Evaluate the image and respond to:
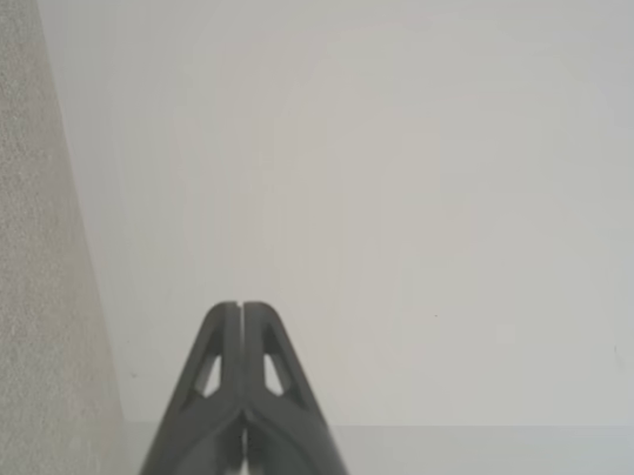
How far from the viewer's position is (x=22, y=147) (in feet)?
0.945

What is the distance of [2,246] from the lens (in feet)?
0.846

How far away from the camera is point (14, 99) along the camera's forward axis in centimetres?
27.8

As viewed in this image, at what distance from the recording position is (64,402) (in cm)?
34.0

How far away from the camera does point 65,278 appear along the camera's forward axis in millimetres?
351

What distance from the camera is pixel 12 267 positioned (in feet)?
0.880

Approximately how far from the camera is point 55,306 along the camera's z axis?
1.077 feet
